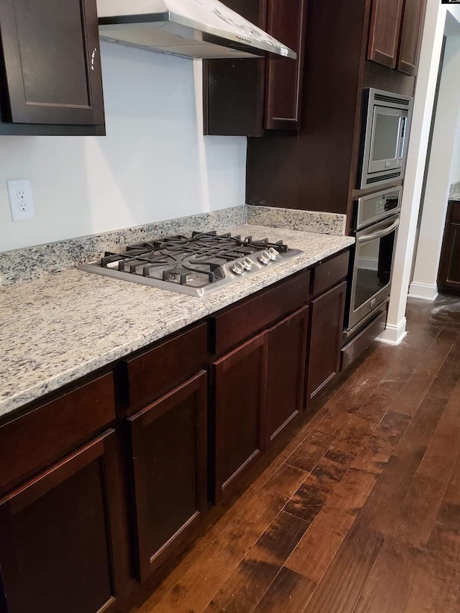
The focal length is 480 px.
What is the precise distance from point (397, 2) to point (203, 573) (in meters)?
2.63

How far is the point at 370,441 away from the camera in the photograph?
230 centimetres

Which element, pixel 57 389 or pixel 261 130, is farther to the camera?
pixel 261 130

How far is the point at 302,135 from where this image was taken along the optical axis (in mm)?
2364

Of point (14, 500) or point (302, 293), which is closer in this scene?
point (14, 500)

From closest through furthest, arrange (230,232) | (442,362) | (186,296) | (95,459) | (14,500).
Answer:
(14,500), (95,459), (186,296), (230,232), (442,362)

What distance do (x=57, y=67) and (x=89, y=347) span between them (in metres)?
0.72

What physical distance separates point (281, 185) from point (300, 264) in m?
0.77

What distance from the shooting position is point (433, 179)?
13.1 feet

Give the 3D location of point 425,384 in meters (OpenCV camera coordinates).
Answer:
(1.16, 0.46, 2.84)

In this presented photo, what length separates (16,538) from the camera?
0.99 metres

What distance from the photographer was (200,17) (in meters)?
1.39

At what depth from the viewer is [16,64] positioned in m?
1.14

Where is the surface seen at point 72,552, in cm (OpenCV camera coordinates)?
(-37, 58, 113)

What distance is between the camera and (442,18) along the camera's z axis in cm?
282

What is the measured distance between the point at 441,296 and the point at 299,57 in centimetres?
287

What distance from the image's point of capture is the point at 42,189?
1.62 meters

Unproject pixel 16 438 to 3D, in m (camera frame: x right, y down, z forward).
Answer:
(-0.42, 0.26, 0.94)

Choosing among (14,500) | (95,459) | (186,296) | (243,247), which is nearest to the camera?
(14,500)

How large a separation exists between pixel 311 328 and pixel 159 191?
35.6 inches

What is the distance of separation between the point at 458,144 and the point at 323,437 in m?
3.08

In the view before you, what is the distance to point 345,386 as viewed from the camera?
110 inches

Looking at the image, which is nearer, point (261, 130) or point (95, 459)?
point (95, 459)
